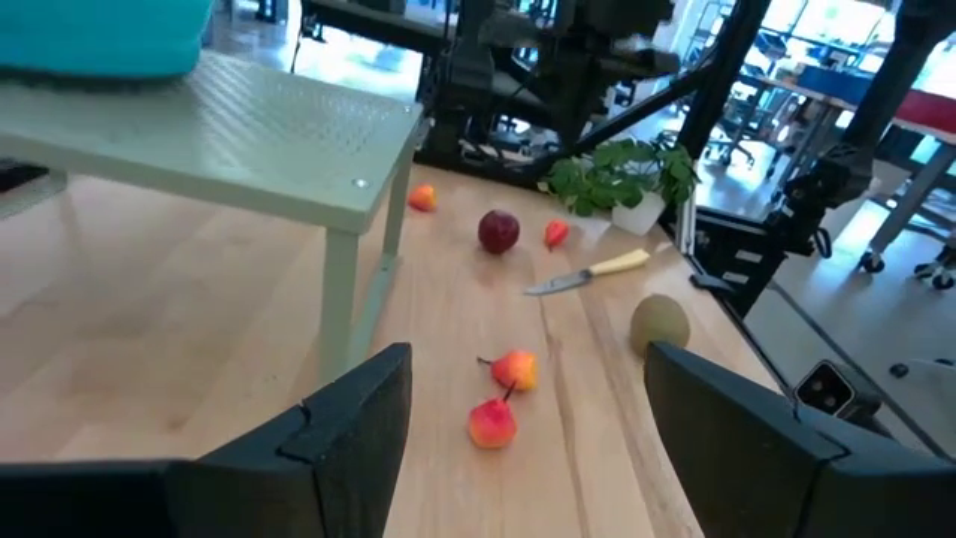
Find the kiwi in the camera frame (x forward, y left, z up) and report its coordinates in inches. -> (16.7, -6.2, -1.5)
